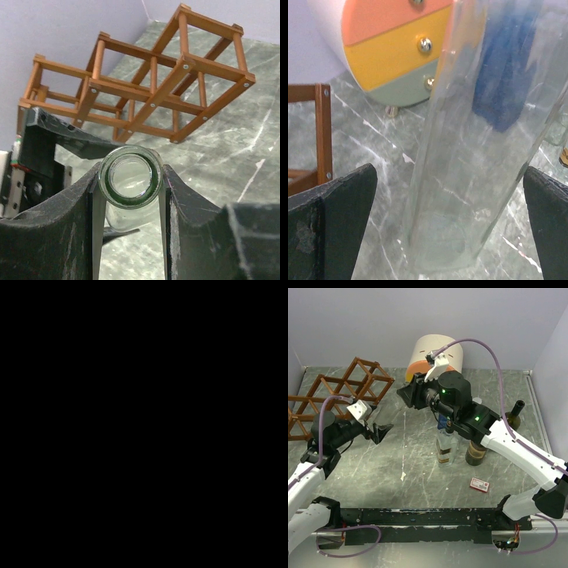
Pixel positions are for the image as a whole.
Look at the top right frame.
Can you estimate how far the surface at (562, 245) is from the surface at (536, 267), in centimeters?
27.1cm

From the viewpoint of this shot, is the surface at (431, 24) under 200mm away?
no

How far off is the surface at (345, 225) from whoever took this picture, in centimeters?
11.2cm

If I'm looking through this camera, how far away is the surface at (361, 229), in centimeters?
13.0cm

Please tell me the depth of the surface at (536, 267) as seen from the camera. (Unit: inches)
12.2in

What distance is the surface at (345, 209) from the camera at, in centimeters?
11.2cm

